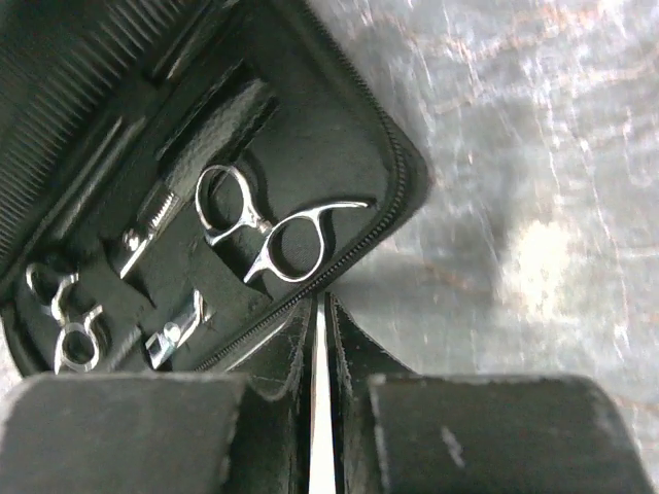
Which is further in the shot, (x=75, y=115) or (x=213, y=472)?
(x=75, y=115)

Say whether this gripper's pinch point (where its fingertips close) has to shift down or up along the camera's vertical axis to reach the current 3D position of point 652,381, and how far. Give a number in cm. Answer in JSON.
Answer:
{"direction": "down", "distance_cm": 2.0}

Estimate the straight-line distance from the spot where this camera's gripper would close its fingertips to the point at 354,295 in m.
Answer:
0.012

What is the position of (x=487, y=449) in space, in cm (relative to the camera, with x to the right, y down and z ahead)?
(1.2, 1.5, 3.0)

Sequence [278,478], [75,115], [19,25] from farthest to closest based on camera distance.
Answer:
[75,115]
[19,25]
[278,478]

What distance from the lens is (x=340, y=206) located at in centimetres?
14.1

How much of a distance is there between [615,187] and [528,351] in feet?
0.185

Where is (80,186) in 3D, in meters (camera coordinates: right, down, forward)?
(-0.113, -0.028, 0.182)

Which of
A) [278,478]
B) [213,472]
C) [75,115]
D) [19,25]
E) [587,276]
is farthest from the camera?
[75,115]

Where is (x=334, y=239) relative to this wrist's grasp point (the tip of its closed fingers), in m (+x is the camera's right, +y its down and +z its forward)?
(0.004, -0.024, -0.004)

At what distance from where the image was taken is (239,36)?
0.144 meters

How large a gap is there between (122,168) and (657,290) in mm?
201

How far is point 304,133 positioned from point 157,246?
0.085 meters

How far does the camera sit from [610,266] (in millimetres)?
119

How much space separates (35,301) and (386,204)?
0.194 metres

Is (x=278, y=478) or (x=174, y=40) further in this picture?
(x=174, y=40)

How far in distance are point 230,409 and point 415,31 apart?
128 millimetres

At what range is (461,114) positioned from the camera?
125 millimetres

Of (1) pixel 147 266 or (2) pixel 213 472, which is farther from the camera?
(1) pixel 147 266

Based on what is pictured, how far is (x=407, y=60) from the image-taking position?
128mm

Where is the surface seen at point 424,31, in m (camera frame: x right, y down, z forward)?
(0.030, -0.067, 0.124)

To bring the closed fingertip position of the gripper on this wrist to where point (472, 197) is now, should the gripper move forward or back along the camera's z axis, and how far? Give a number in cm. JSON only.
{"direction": "back", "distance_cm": 2.0}

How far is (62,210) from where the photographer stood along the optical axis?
0.620 feet

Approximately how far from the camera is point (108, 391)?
3.4 centimetres

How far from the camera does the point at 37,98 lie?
0.517 feet

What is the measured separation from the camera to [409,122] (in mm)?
131

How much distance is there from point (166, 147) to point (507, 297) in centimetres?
14.1
